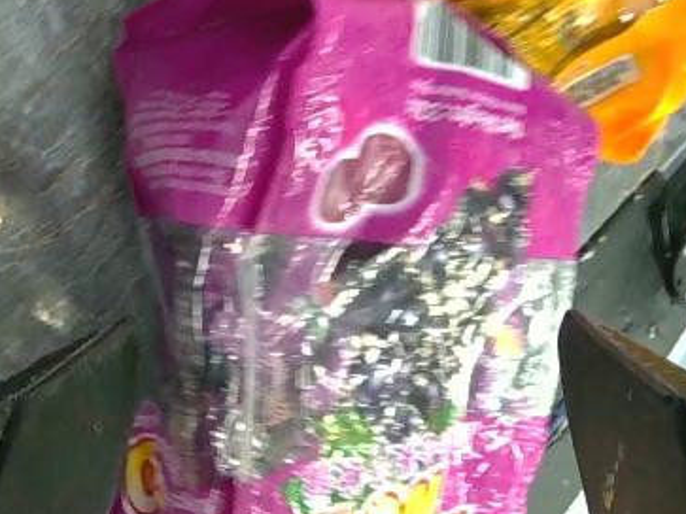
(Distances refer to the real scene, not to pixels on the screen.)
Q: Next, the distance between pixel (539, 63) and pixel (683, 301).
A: ~10.3 inches
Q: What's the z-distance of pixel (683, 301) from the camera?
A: ~18.1 inches
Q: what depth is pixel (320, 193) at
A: ~6.1 inches
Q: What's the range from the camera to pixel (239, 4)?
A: ~6.0 inches
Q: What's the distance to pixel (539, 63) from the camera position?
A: ~10.4 inches
